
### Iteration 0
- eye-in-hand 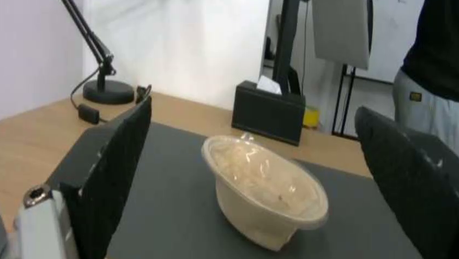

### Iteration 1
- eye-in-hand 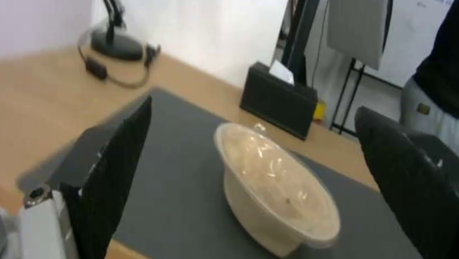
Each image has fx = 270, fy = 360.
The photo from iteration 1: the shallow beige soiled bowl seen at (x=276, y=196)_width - 5.3 inches.
